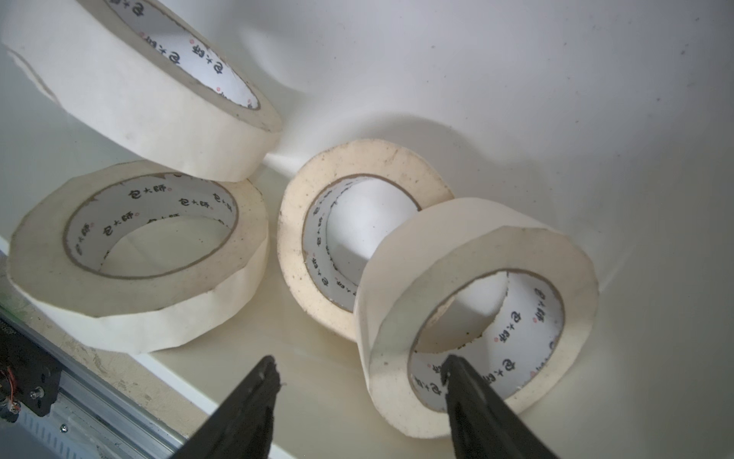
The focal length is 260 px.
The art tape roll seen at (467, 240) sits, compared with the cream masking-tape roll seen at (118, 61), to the right in the photo.
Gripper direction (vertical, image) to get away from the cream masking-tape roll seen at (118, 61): down.
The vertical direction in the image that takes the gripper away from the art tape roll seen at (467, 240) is down.
